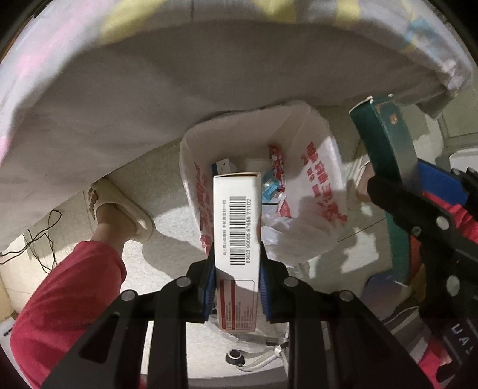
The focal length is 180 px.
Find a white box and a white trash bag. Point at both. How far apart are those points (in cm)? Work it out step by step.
White box: pixel (236, 192), depth ≈ 9.1 cm
White trash bag: pixel (309, 223), depth ≈ 29.7 cm
Difference across the image ≈ 13.2 cm
Depth difference = 29.7 − 9.1 = 20.6 cm
Distance = √(difference across the image² + depth difference²) = √(13.2² + 20.6²) = 24.5 cm
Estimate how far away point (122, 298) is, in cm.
6.1
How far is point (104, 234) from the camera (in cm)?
31.0
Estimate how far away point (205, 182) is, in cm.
32.5
